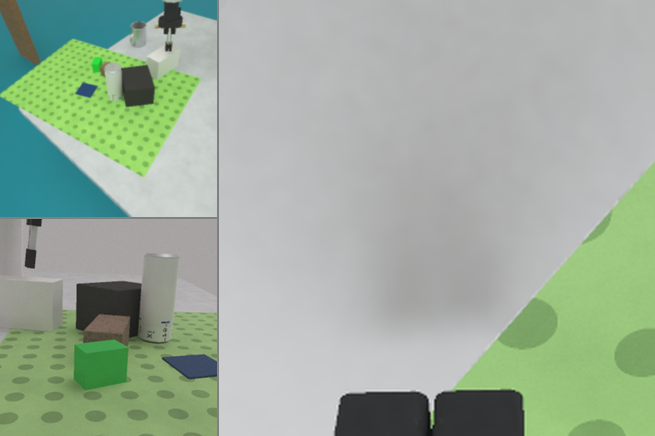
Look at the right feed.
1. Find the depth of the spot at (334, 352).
13.1 cm
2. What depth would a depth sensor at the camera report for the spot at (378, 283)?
12.5 cm
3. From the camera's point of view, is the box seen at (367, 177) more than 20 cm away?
No
